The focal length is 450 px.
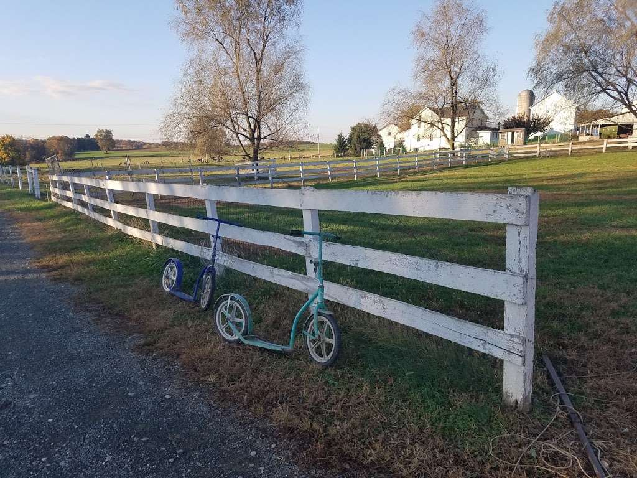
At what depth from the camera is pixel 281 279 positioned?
13.7 feet

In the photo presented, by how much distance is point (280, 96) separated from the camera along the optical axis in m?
25.8

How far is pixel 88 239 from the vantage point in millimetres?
8625

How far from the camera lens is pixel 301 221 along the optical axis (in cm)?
934

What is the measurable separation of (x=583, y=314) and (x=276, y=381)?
2866mm

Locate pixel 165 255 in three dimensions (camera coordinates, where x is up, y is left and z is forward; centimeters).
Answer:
(-25, 227, 663)

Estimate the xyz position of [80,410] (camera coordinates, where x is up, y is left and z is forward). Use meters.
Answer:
(-1.14, 1.58, 2.96)

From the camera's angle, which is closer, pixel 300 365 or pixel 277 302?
pixel 300 365

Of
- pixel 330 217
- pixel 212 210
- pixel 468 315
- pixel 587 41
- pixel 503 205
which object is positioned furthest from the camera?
pixel 587 41

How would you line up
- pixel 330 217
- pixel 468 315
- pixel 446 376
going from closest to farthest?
pixel 446 376 → pixel 468 315 → pixel 330 217

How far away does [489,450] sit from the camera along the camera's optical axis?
2.37 m

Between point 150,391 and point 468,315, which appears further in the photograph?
point 468,315

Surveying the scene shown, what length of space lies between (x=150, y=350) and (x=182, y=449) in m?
1.47

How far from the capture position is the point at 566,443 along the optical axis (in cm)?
240

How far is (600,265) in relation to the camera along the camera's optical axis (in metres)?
5.51

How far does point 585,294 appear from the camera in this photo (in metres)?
4.54

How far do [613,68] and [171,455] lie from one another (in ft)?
93.7

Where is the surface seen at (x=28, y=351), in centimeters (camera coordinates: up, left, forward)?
(-98, 253, 389)

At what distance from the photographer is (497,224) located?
26.6ft

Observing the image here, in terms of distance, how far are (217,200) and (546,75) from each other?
2570 cm

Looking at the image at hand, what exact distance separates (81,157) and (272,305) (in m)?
71.6

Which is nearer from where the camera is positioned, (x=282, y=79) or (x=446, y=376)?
(x=446, y=376)

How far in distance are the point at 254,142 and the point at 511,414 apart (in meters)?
25.5
